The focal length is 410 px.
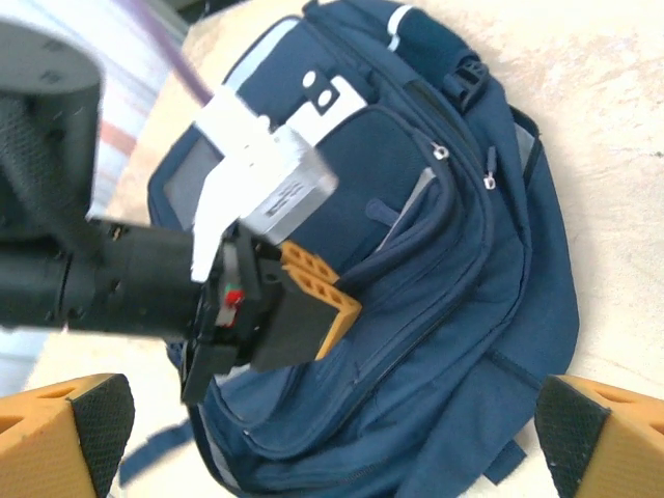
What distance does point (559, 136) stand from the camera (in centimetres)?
29.6

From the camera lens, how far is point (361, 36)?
0.352 meters

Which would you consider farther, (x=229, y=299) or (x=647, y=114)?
(x=647, y=114)

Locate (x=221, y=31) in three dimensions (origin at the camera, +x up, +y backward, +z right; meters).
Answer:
(0.373, -0.694, -0.194)

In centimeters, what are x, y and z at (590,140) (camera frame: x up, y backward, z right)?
(7.6, -28.2, 18.1)

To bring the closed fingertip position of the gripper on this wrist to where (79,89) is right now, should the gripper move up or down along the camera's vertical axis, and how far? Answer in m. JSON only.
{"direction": "up", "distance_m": 0.087}

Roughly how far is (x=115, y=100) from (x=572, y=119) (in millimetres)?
737

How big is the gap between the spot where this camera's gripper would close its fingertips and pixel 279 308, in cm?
9.6

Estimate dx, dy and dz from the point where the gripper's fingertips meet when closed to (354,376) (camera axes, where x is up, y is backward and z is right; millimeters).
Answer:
(-37, -137, 11)

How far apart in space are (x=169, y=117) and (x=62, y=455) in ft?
2.282

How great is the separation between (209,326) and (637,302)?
23.8 cm

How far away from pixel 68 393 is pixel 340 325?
0.142 meters

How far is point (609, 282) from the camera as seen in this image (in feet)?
0.803

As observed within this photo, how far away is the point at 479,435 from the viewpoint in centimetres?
22.4

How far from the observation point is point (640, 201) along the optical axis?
25.2cm

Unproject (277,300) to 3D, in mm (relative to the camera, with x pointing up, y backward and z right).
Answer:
(-24, -186, -26)

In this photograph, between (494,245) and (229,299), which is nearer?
(229,299)

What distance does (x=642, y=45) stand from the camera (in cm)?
28.8

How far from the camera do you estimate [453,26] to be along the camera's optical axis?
0.395 meters

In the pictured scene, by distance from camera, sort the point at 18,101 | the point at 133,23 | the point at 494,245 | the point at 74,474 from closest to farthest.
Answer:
the point at 74,474 → the point at 18,101 → the point at 494,245 → the point at 133,23

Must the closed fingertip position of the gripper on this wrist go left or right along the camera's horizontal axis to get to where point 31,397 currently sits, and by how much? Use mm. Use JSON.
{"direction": "left", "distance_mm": 60}

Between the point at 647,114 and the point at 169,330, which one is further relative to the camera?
the point at 647,114

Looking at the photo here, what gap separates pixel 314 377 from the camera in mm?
247

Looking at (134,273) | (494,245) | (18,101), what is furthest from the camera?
(494,245)

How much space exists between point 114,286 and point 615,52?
1.192 feet

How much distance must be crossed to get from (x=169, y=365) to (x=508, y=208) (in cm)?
37.7

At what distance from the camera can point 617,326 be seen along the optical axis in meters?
0.234
